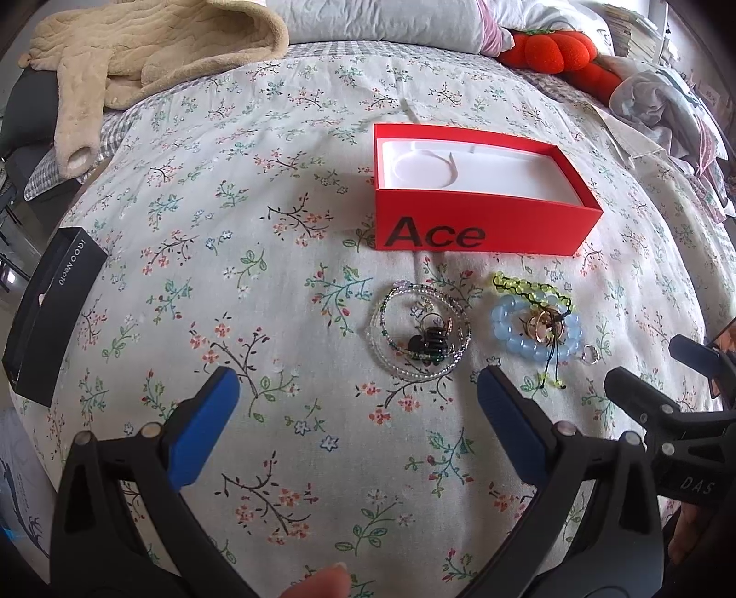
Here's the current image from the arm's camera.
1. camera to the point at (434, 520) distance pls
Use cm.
The camera is 10.9 cm from the point at (434, 520).
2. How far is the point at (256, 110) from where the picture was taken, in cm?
The point at (256, 110) sits about 36.5 cm away.
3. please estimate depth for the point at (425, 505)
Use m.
Estimated at 0.114 m.
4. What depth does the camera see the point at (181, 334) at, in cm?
16.8 cm or so.
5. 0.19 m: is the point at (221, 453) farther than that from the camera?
No
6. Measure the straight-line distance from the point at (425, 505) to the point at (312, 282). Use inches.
I get 6.2 in.
